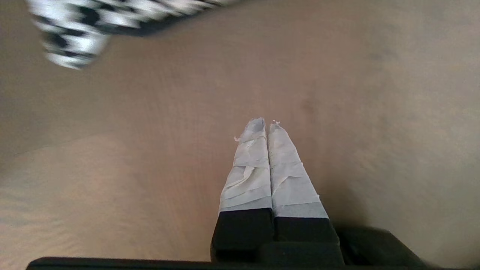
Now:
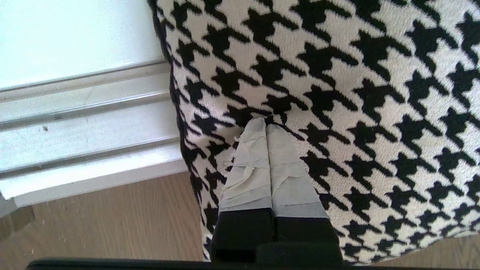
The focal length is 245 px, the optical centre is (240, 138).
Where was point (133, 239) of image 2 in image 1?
[14, 40]
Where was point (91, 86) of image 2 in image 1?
out of view
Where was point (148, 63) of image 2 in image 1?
out of view
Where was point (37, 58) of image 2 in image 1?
out of view
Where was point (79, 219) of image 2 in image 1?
out of view
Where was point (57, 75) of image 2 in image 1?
out of view
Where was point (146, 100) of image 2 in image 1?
out of view
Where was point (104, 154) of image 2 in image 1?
out of view
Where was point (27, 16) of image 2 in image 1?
out of view
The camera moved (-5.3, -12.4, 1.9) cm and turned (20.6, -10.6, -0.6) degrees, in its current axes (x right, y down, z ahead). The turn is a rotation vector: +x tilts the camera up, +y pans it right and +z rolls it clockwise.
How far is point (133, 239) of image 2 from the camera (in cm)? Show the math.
Match in image 1: (14, 40)
Lens distortion: small
Corrected for the turn = (14, 40) rotated by (-20.6, 10.6, 0.6) degrees = (98, 137)
Disparity in y = 137 - 239 = -102 px
Pixels from centre = 137 - 138 = -1 px
Depth = (focal length * move down - pixels from centre * move ahead) / disparity = (245 * (-12.4) - (-1) * 1.9) / (-102) = (-3038 - (-1.9)) / (-102) = -3036.1 / (-102) = 29.8 cm
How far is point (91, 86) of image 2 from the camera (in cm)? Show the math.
Match in image 1: out of view, so can't triangulate
Depth by eye ~ 20.6 cm
